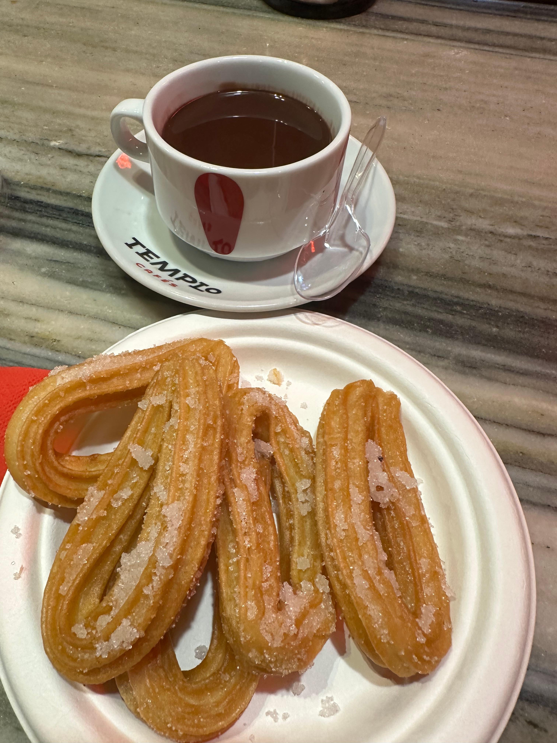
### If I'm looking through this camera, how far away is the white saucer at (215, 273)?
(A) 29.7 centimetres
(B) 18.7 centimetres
A

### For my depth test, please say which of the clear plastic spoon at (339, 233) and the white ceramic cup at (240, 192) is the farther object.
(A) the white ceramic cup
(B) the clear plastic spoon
B

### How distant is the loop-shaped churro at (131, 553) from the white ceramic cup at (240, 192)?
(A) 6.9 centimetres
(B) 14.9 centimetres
B

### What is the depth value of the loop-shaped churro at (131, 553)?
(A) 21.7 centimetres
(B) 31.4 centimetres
A

